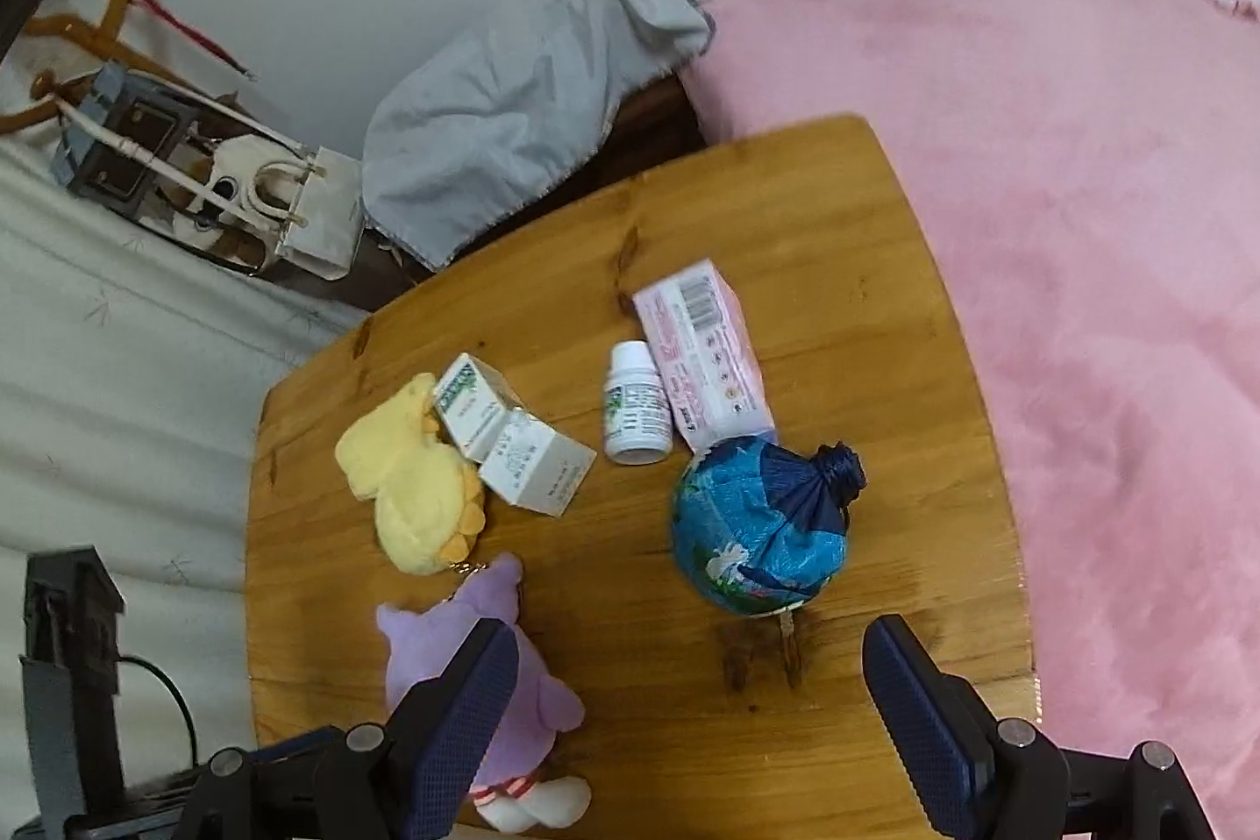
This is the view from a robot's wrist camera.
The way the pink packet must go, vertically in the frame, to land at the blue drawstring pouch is down.
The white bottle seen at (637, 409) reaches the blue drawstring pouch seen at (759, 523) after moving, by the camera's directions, 2.0 inches to the right, 1.9 inches down and 1.5 inches back.
